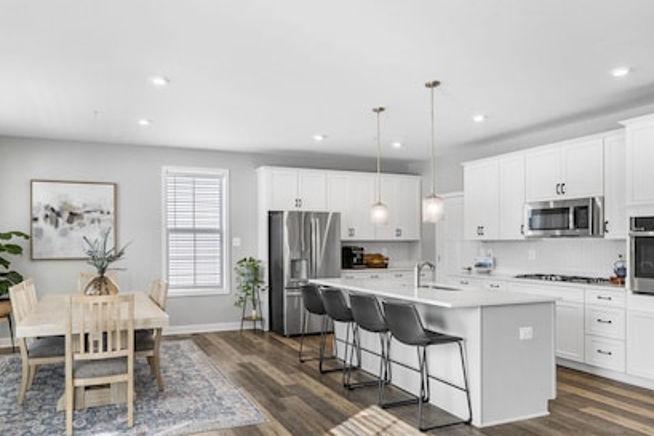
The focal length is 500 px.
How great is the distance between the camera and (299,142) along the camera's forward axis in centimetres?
655

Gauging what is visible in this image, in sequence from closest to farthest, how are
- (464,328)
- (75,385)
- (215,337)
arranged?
(75,385) → (464,328) → (215,337)

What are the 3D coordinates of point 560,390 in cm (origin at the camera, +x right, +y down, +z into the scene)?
(197, 148, 452)

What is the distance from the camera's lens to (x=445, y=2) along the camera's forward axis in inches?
112

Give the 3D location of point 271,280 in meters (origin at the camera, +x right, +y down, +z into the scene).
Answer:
(-0.79, 0.86, 6.85)

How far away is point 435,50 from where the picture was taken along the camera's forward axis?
11.6 ft

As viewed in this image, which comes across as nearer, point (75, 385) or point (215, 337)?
point (75, 385)

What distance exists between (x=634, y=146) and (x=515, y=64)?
1610 millimetres

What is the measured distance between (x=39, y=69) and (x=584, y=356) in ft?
17.8

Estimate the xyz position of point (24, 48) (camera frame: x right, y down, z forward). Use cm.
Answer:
(-202, -113, 318)

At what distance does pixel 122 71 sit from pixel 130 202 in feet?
9.84

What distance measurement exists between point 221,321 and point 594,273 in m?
4.54

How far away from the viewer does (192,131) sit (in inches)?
226

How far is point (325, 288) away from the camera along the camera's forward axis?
4841 millimetres

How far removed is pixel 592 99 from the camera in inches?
192

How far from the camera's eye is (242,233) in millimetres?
7040

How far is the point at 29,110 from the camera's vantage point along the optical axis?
4.65 meters

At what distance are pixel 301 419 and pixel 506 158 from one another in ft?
13.3

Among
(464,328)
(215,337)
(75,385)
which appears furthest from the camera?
(215,337)

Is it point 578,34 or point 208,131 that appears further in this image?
point 208,131

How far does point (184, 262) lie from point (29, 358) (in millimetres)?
3188

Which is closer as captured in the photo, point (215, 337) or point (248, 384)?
point (248, 384)

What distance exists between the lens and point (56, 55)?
10.9 feet
